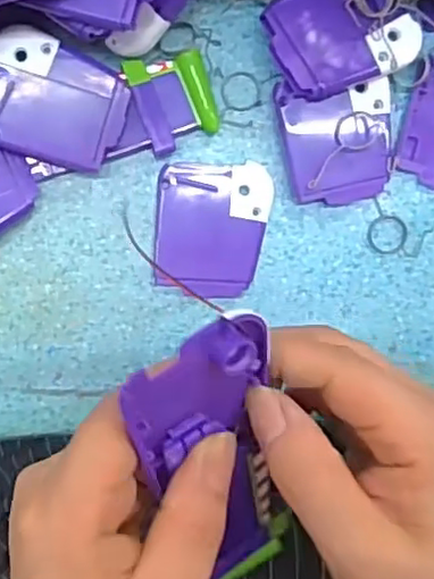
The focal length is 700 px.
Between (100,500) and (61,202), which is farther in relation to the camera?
(61,202)

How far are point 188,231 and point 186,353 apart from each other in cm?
11.3

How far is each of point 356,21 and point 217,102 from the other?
0.071 meters

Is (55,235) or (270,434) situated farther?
(55,235)

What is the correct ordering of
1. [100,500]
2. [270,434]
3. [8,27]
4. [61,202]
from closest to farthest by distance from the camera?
[100,500] < [270,434] < [8,27] < [61,202]

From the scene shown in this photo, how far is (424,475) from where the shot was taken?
0.745ft

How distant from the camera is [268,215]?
326 millimetres

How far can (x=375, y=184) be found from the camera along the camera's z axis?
1.068 feet

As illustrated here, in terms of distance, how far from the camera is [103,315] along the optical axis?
32.6 centimetres

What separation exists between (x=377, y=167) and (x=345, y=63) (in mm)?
50

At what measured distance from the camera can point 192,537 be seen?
8.85 inches

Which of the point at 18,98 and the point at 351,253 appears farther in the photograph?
the point at 351,253

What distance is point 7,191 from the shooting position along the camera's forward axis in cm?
30.8

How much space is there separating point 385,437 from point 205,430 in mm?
58

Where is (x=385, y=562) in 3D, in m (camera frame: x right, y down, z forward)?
(0.053, 0.086, 0.230)

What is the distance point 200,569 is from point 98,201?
6.63 inches

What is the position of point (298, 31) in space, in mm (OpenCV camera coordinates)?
(35, -113, 302)

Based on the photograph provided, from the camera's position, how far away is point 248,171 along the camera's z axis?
1.056ft

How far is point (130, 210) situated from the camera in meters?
0.324

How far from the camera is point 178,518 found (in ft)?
0.732

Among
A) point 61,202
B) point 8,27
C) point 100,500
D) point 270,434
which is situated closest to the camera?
point 100,500

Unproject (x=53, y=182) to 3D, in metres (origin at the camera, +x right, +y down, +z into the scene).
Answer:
(-0.076, -0.050, 0.320)
